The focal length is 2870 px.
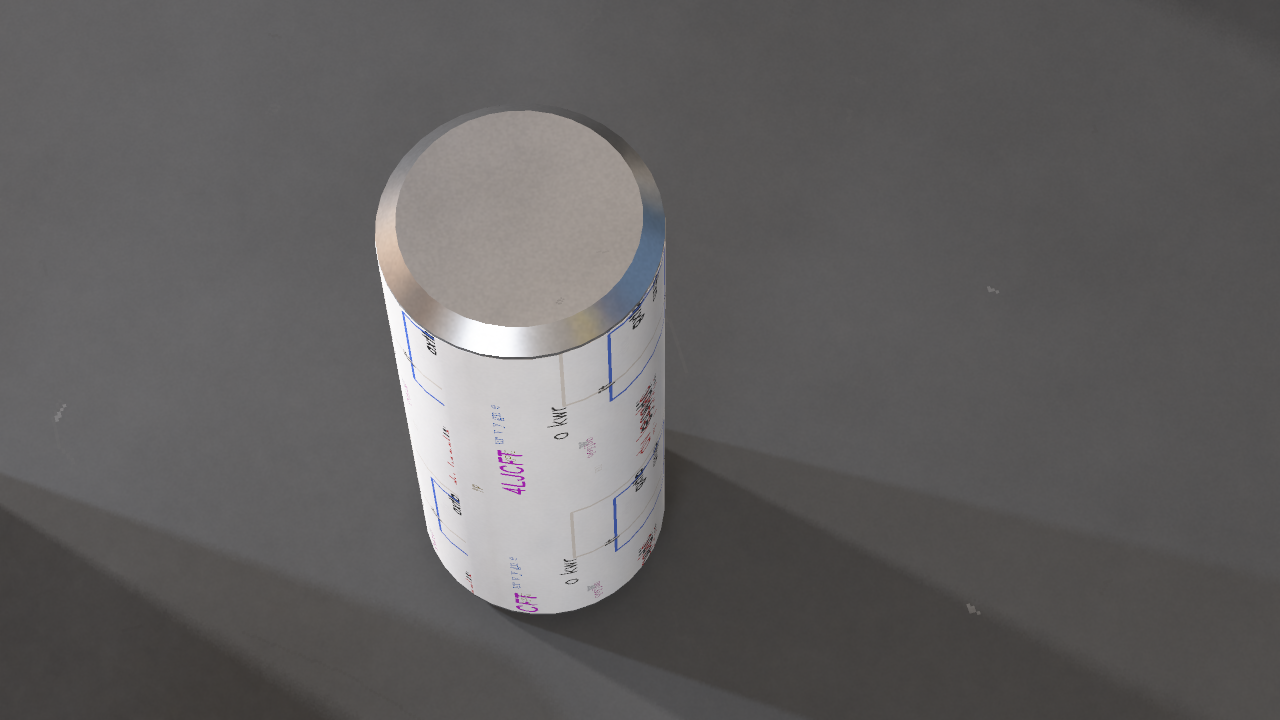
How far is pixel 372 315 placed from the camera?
2.171ft

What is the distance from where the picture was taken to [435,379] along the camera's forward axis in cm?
53.2

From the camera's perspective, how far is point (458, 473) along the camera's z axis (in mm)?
567

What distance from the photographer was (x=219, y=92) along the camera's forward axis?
689 millimetres

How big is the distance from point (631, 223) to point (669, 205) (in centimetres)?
15.6

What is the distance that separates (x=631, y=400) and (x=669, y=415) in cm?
10.2

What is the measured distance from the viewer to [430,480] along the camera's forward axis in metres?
0.586

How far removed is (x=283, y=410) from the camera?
651 mm

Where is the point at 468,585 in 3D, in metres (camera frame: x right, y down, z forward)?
(-0.037, 0.049, 0.623)

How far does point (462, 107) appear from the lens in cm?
68.6

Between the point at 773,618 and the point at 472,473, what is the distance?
96 millimetres

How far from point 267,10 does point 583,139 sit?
0.195m

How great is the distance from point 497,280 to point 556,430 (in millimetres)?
40

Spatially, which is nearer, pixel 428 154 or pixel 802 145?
pixel 428 154

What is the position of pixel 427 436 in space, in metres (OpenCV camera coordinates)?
(-0.042, 0.015, 0.564)

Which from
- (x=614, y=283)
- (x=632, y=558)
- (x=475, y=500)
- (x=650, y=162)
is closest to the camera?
(x=614, y=283)

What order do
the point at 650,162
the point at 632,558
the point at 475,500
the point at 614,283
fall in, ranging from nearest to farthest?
the point at 614,283
the point at 475,500
the point at 632,558
the point at 650,162

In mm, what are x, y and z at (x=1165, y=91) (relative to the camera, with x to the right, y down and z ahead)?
(126, -64, 687)

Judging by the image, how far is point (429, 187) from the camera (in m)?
0.522

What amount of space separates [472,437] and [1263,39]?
25.2 centimetres

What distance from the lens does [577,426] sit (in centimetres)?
54.2

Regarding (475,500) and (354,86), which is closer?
(475,500)
